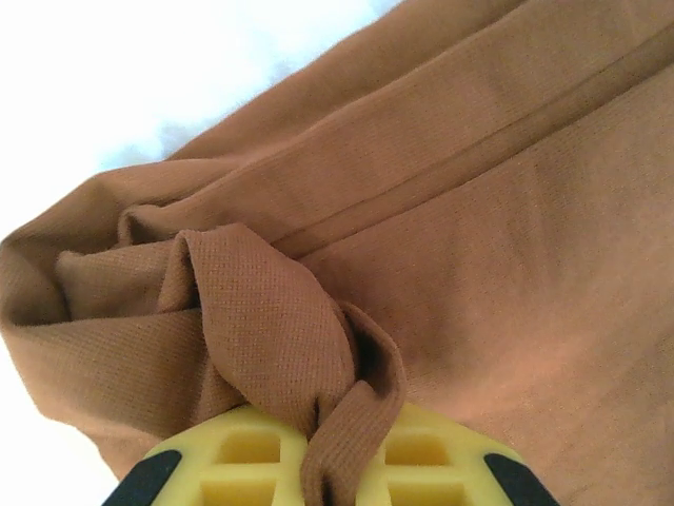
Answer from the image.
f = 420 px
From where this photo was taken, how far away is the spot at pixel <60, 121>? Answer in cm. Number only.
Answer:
10.3
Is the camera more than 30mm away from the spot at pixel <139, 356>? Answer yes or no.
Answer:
yes
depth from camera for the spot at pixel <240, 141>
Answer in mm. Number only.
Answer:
101
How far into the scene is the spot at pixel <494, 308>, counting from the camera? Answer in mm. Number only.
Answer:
109
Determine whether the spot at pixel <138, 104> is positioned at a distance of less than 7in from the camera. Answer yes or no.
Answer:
yes
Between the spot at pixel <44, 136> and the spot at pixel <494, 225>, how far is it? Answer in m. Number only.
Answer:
0.116
